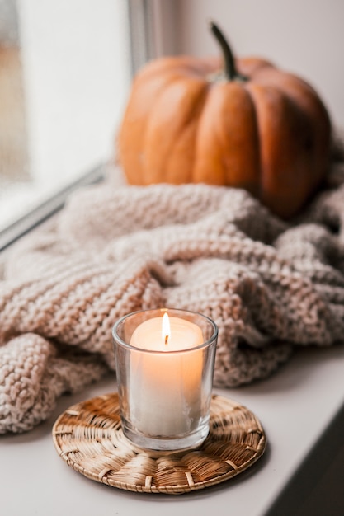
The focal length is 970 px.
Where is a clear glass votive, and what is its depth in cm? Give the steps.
Pixel: (165, 376)
Edge pixels: (163, 308), (167, 448)
Apparent size = √((167 - 163)² + (448 - 308)²) = 140 px
Physical size ≈ 9.3 cm
Depth = focal length × physical size / apparent size = 970 × 9.3 / 140 = 64.4 cm
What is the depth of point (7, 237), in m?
0.944
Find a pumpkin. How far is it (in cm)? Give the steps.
Pixel: (226, 129)
Edge pixels: (125, 109), (328, 148)
Apparent size = √((328 - 125)² + (148 - 109)²) = 207 px
Physical size ≈ 18.9 cm
Depth = focal length × physical size / apparent size = 970 × 18.9 / 207 = 88.6 cm
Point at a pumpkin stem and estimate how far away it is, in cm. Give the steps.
Pixel: (226, 54)
Edge pixels: (213, 21), (236, 78)
Apparent size = √((236 - 213)² + (78 - 21)²) = 61 px
Physical size ≈ 5.7 cm
Depth = focal length × physical size / apparent size = 970 × 5.7 / 61 = 90.6 cm
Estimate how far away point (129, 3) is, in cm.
111.0
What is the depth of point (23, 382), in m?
0.659
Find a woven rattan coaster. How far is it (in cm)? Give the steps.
Pixel: (157, 469)
Edge pixels: (54, 443), (262, 452)
Apparent size = √((262 - 54)² + (452 - 443)²) = 208 px
Physical size ≈ 13.8 cm
Depth = focal length × physical size / apparent size = 970 × 13.8 / 208 = 64.4 cm
